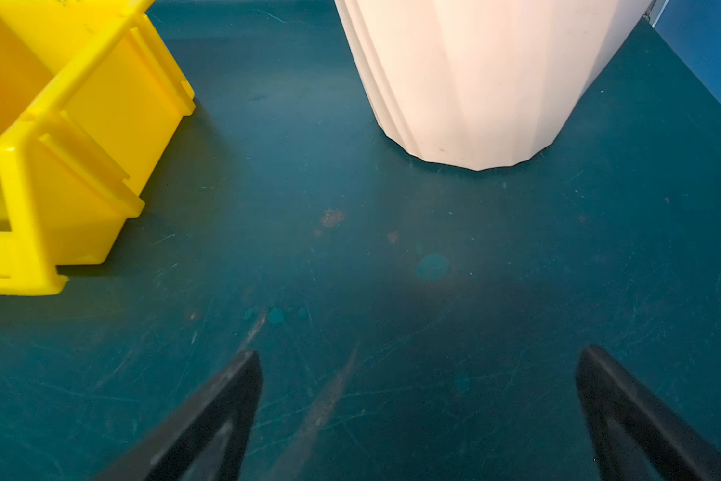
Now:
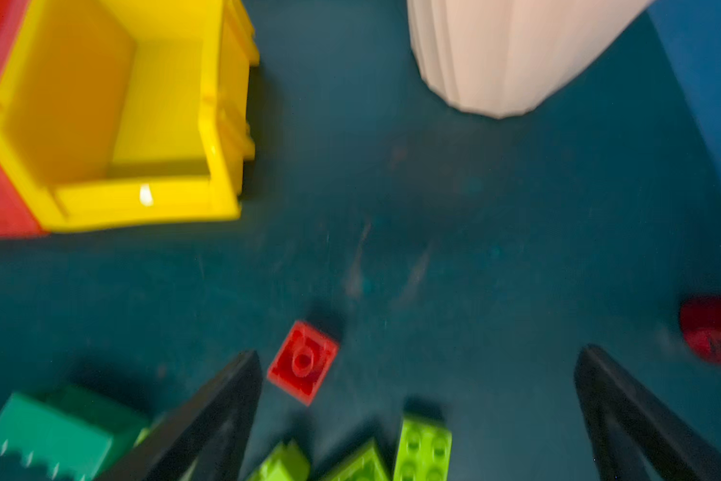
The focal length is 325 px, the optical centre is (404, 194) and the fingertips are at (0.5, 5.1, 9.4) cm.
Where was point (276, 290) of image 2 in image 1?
[82, 427]
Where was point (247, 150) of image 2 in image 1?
[123, 205]
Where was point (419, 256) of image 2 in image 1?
[329, 380]
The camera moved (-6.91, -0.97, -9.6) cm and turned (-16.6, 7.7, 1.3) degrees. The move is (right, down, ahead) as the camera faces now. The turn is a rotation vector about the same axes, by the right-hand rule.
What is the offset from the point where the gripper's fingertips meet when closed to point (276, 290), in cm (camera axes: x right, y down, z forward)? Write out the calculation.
Match in image 1: (82, 427)
Lens distortion: small
Corrected for the turn = (82, 427) rotated by (16.6, -7.7, -1.3) degrees = (51, 335)
Parallax in x = 51 - 276 = -225 px
Pixels from centre = 51 - 404 = -353 px
Depth = (focal length * move right - pixels from centre * move ahead) / parallax = (325 * (-6.91) - (-353) * (-9.6)) / (-225) = (-2245.75 - 3388.8) / (-225) = -5634.55 / (-225) = 25.0 cm
Right of the camera: about -9.9 cm
Down from the camera: about 6.9 cm
From the fingertips = (right, down, depth) - fingertips = (-9.9, 6.9, 25.0) - (0.5, 5.1, 9.4) = (-10.4, 1.8, 15.6) cm
Is that point where the fingertips would close? no
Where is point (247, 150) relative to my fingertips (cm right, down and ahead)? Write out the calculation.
Match in image 1: (123, 205)
Lens distortion: small
Corrected for the turn = (123, 205) rotated by (16.6, -7.7, -1.3) degrees = (24, 112)
Parallax in x = 24 - 247 = -223 px
Pixels from centre = 24 - 404 = -380 px
Depth = (focal length * move right - pixels from centre * move ahead) / parallax = (325 * (-6.91) - (-380) * (-9.6)) / (-223) = (-2245.75 - 3648) / (-223) = -5893.75 / (-223) = 26.4 cm
Right of the camera: about -12.8 cm
Down from the camera: about -3.4 cm
From the fingertips = (right, down, depth) - fingertips = (-12.8, -3.4, 26.4) - (0.5, 5.1, 9.4) = (-13.3, -8.5, 17.0) cm
Is that point where the fingertips would close? no
